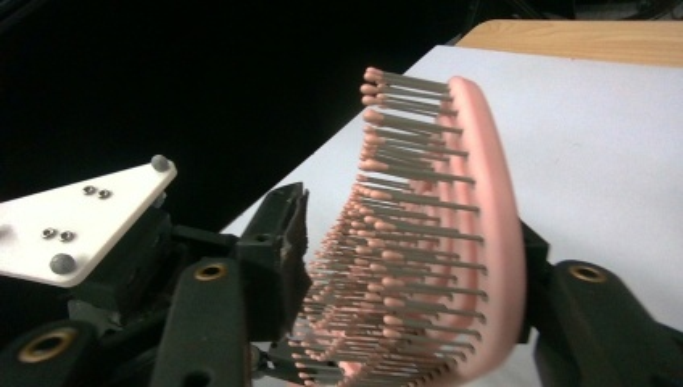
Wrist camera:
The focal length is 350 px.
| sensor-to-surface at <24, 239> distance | 4.8 inches |
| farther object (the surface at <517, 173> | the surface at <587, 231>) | The surface at <517, 173> |
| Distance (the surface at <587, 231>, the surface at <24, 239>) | 12.2 inches |
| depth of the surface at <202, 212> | 47.6 inches |
